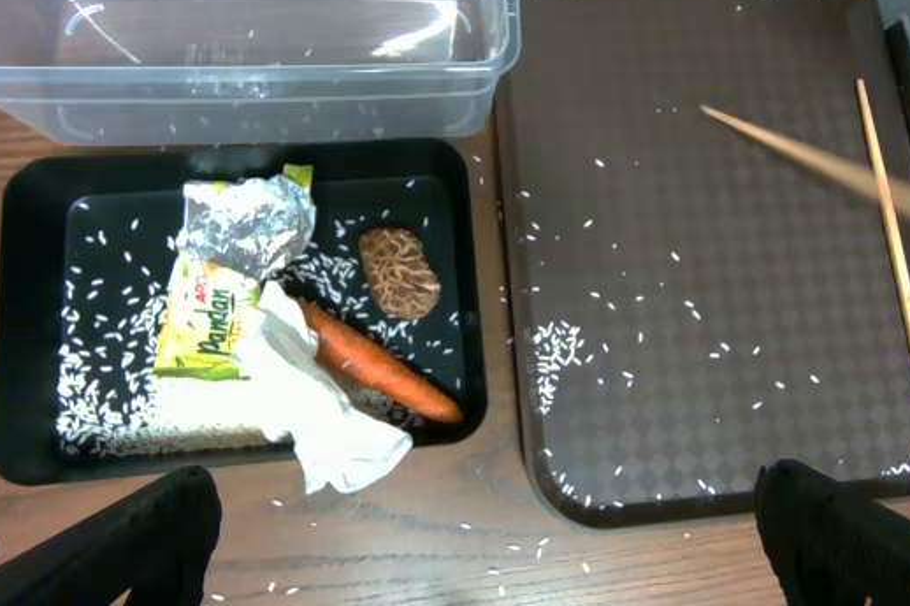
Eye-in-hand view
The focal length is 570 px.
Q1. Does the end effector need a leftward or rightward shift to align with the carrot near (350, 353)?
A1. left

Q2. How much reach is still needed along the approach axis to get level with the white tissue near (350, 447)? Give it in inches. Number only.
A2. 6.2

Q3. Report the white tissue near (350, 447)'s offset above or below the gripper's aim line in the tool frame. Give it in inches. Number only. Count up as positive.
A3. -5.1

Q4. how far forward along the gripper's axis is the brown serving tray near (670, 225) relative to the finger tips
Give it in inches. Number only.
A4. 12.0

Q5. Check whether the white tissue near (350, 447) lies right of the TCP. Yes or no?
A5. no

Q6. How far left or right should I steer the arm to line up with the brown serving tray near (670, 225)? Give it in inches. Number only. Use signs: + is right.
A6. 5.0

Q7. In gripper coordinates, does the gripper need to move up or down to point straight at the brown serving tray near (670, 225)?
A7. down

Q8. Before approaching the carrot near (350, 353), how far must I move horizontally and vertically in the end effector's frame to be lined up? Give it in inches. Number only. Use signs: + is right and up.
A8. -3.2, -4.3

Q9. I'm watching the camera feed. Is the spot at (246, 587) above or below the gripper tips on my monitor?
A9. below

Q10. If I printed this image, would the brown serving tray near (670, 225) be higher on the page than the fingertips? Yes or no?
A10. yes

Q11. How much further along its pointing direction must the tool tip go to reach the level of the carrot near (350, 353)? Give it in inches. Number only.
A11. 8.5

